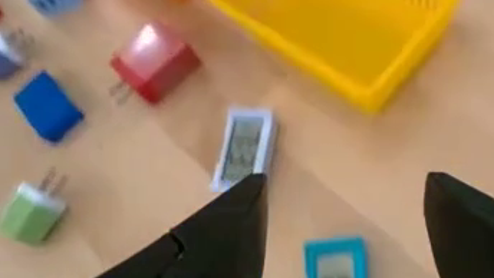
From the camera's view, is the claim 'the red block @ (151,60) is not left of the green block @ (33,212)' mistaken?
=> no
Which side of the image centre has room free of the green block @ (33,212), right or left?
=> right
Counting sideways only, which of the blue block @ (45,106) or the red block @ (151,60) sits farther from the right side of the frame?
=> the blue block
Which vertical rule-of-thirds line is the blue block @ (45,106) nearer to: right or left?
=> left
